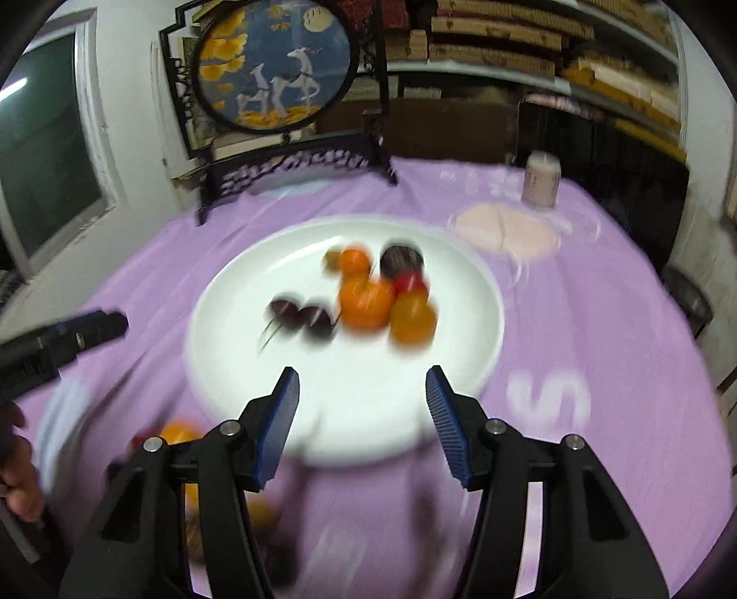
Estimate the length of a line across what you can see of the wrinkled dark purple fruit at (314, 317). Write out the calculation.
Actual size ≈ 3.1 cm
Endpoints: (305, 306), (331, 337)
Apparent size = sqrt((331 - 305)^2 + (337 - 306)^2) = 40 px
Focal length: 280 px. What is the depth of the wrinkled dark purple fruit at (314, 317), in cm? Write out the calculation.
Depth = focal length * actual size / apparent size = 280 * 3.1 / 40 = 21.7 cm
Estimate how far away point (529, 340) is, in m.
0.21
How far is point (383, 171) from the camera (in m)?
0.51
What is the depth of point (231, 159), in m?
0.46
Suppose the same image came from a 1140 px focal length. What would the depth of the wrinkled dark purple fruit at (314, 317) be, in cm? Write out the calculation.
Depth = focal length * actual size / apparent size = 1140 * 3.1 / 40 = 88.3 cm
